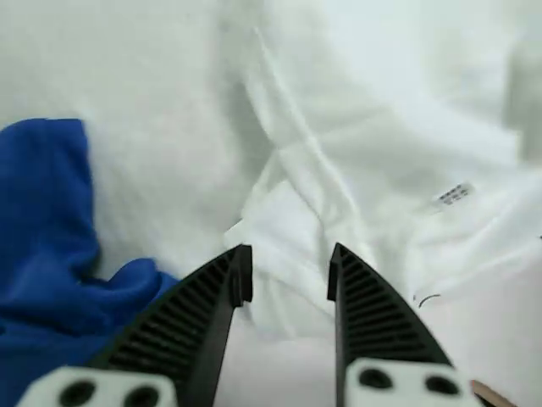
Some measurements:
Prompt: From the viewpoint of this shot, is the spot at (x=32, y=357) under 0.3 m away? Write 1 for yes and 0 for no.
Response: 1

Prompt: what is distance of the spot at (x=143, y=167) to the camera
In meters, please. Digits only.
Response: 0.207

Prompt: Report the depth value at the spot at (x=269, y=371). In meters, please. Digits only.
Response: 0.230

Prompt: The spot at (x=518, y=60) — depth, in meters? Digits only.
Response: 0.178

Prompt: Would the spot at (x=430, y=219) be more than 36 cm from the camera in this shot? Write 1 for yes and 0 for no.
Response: 0

